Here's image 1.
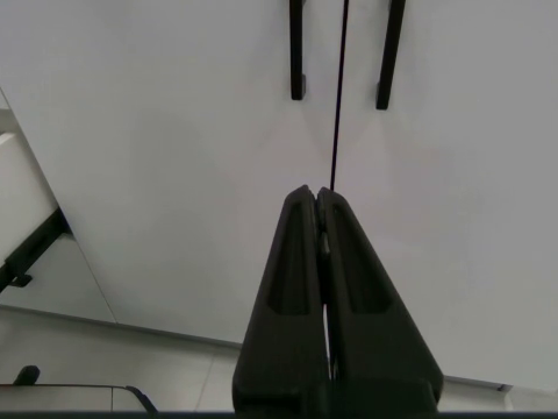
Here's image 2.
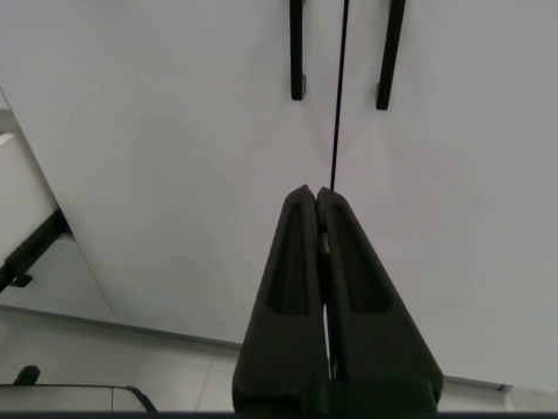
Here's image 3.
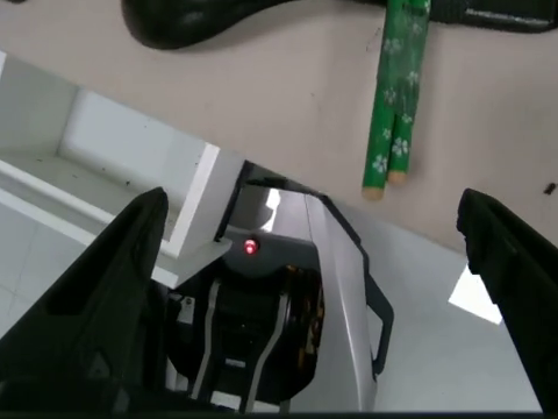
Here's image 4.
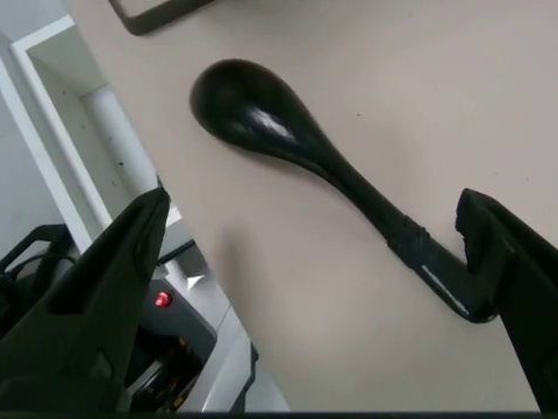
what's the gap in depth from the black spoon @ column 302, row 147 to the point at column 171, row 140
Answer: About 2.8 cm.
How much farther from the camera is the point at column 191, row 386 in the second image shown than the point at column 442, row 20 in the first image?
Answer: 40.2 cm.
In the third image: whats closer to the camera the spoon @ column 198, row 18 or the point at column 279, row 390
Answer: The spoon @ column 198, row 18.
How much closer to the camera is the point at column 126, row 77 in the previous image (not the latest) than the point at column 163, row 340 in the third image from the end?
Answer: 60.8 cm.
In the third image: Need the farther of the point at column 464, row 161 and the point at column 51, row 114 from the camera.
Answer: The point at column 51, row 114.
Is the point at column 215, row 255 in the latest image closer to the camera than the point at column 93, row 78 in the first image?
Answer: Yes.
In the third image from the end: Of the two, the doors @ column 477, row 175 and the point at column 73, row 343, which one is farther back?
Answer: The point at column 73, row 343.
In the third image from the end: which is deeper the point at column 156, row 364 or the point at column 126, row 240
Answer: The point at column 156, row 364.
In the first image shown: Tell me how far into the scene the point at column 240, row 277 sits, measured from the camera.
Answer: About 56.7 cm.
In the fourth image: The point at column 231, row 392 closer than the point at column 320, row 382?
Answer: No.
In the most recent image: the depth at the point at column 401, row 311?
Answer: About 16.4 cm.
